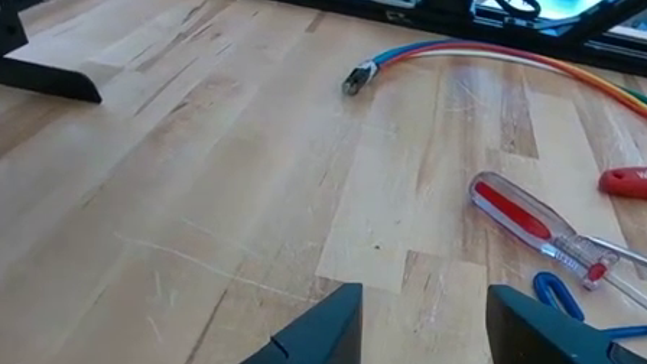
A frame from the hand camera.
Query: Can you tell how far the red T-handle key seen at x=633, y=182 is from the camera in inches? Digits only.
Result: 13.6
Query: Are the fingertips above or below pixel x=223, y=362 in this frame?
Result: above
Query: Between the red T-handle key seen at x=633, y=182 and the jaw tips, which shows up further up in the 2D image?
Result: the red T-handle key seen at x=633, y=182
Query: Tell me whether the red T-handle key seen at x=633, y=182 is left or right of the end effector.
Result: right
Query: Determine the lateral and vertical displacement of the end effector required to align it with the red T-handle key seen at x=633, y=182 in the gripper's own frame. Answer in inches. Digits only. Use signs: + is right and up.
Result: 7.0, -1.3
